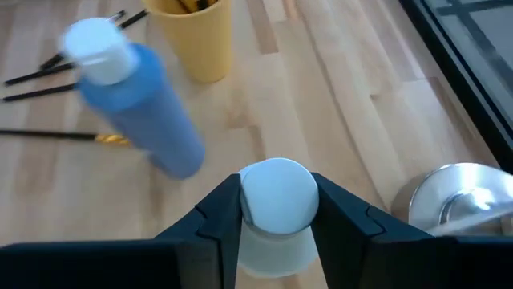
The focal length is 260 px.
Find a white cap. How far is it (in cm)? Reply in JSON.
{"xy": [94, 44], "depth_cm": 12.6}
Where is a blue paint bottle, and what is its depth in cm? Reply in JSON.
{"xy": [125, 89], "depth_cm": 14.3}
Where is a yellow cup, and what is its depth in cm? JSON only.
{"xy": [198, 30], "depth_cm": 23.1}
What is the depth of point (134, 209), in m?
0.25
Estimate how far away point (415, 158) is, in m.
0.27
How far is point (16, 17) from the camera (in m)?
0.37
